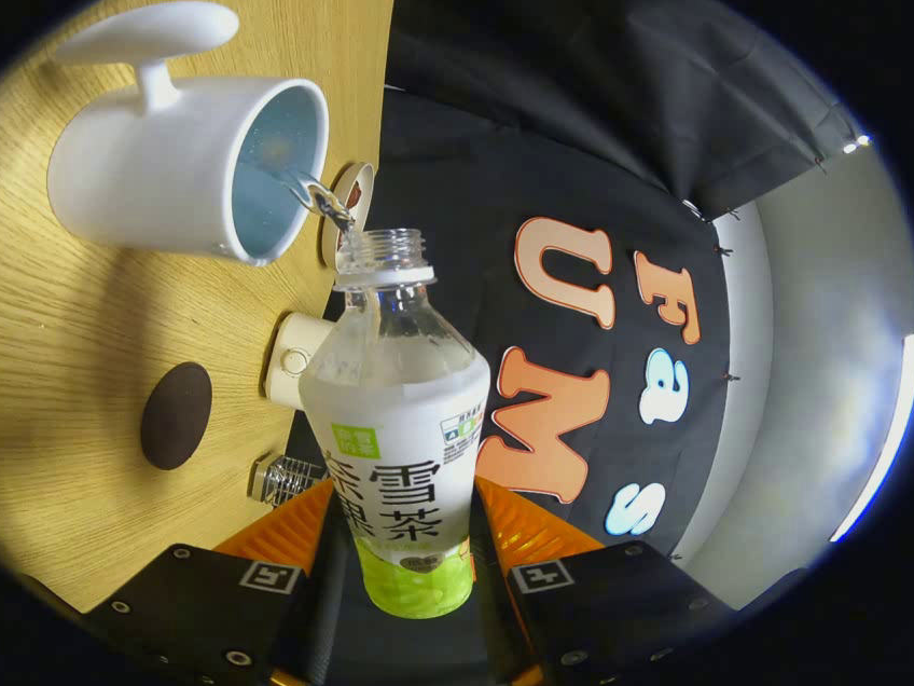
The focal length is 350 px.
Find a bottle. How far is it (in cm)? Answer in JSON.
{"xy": [398, 375], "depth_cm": 8.6}
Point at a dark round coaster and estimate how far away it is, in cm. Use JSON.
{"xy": [178, 402], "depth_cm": 22.1}
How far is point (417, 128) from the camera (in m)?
0.78
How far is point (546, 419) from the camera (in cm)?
67.2
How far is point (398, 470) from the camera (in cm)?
9.0
